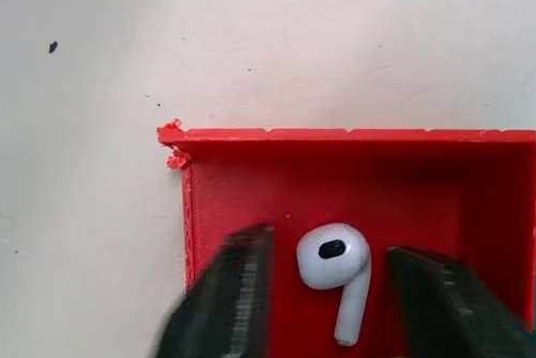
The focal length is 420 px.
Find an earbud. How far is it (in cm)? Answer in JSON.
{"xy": [333, 254], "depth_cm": 10.3}
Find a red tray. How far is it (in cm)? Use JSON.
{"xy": [455, 193], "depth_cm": 11.1}
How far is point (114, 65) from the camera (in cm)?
10.7
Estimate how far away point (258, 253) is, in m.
0.09
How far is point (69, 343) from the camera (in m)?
0.11
